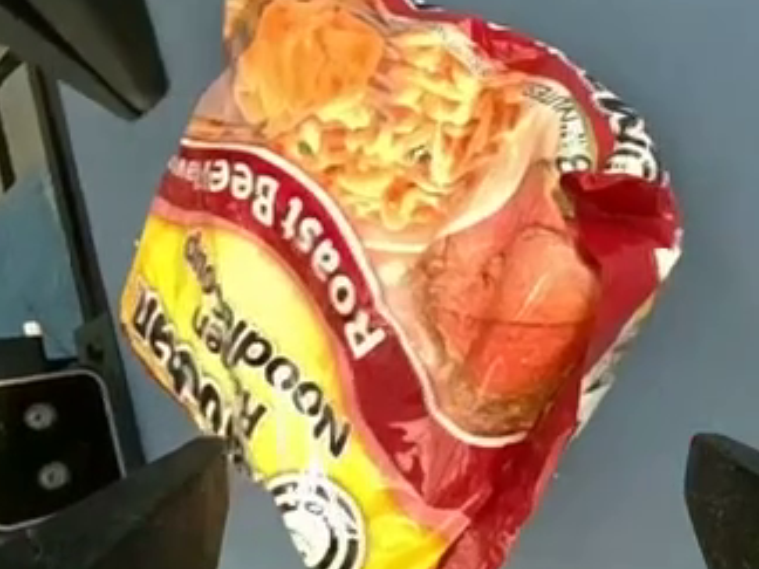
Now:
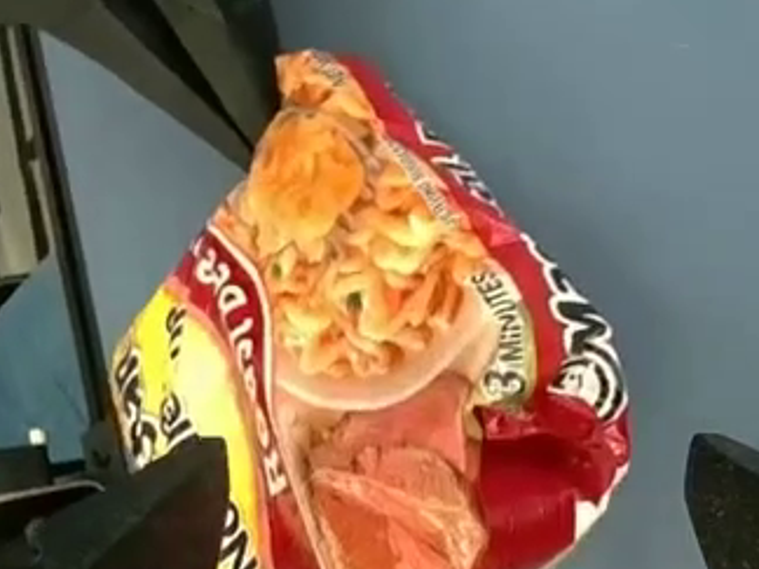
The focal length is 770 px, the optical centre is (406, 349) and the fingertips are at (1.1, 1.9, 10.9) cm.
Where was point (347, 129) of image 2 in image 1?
[349, 5]
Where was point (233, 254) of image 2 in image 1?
[249, 151]
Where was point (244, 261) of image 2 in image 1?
[266, 153]
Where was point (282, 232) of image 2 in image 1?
[295, 112]
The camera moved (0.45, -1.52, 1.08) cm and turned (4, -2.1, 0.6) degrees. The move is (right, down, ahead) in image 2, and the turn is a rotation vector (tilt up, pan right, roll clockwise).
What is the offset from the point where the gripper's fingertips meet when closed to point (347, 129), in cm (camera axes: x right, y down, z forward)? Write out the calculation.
Match in image 1: (349, 5)
Lens distortion: small
Without the rotation = (349, 5) rotated by (-4, 2.1, -0.6) degrees = (375, 69)
Disparity in y = 69 - 129 = -60 px
Pixels from centre = 69 - 349 = -280 px
Depth = (focal length × move down - pixels from centre × move ahead) / disparity = (770 × (-1.52) - (-280) × 1.08) / (-60) = (-1170.4 - (-302.4)) / (-60) = -868 / (-60) = 14.5 cm
Right of the camera = (x - centre x) × depth / focal length = (347 - 406) × 14.5 / 770 = -1.1 cm
Down from the camera = (y - centre y) × depth / focal length = (129 - 349) × 14.5 / 770 = -4.1 cm
From the fingertips = (right, down, depth) - fingertips = (-1.1, -4.1, 14.5) - (1.1, 1.9, 10.9) = (-2.2, -6.0, 3.6) cm
Would closing now pinch that exact spot? no
